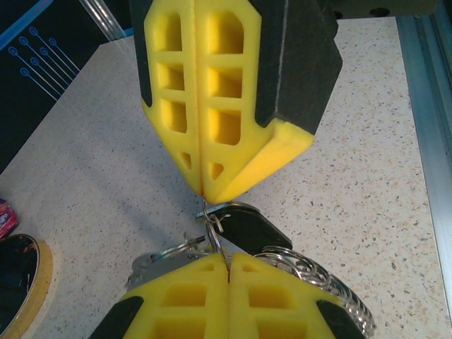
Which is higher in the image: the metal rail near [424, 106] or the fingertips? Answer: The metal rail near [424, 106] is higher in the image.
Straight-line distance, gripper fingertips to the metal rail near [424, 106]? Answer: About 30.5 centimetres straight-line.
